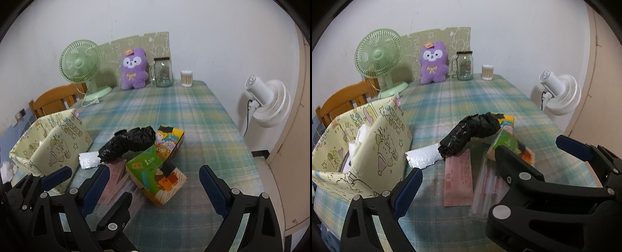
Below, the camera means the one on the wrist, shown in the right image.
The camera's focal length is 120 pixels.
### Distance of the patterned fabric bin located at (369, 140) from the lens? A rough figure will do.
9 cm.

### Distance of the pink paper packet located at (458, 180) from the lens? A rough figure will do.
16 cm.

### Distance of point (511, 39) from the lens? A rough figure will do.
47 cm.

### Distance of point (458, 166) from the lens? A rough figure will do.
17 cm.

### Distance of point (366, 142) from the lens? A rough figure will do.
9 cm.

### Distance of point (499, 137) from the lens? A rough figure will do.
16 cm.

